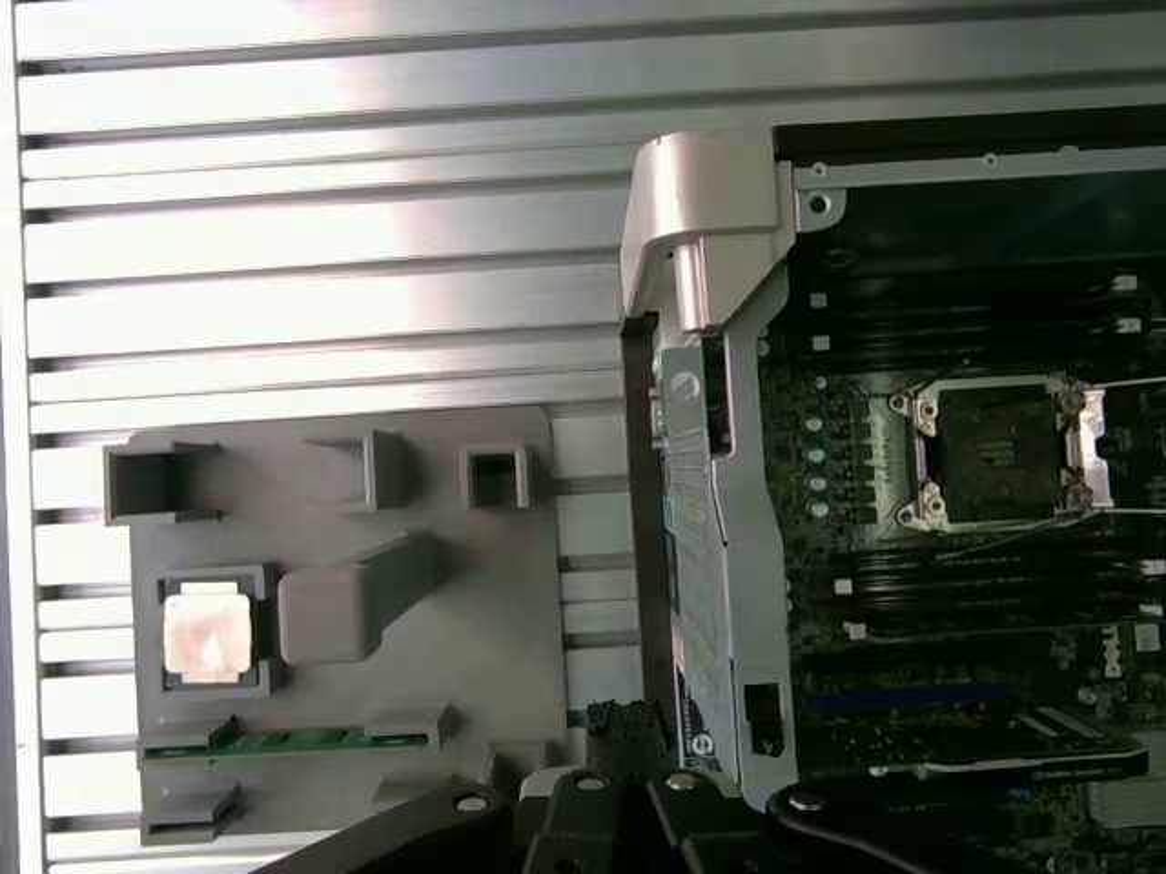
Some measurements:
After spinning the image a full circle, would the open black cpu socket lie left or right of centre?
right
If we cropped this photo down to only its right half, would the open black cpu socket still be in it?
yes
